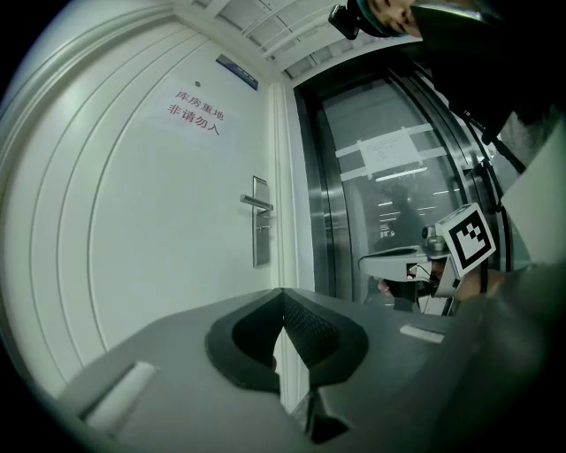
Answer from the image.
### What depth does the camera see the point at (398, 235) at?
57 cm

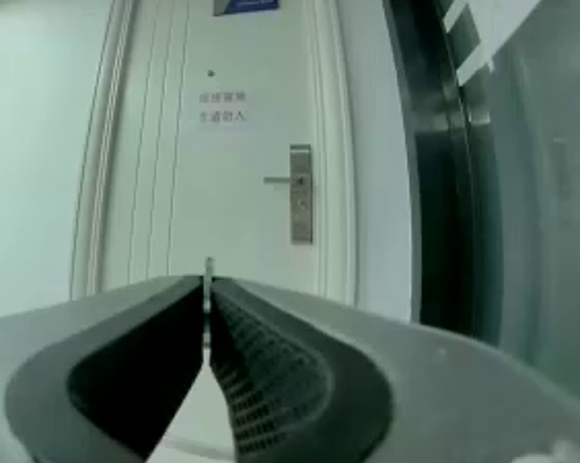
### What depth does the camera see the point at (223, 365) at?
12 cm

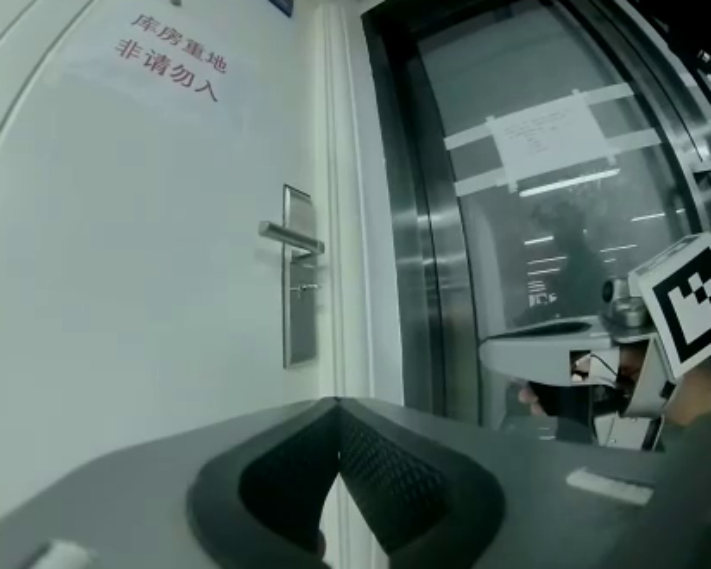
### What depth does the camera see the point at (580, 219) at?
58 cm

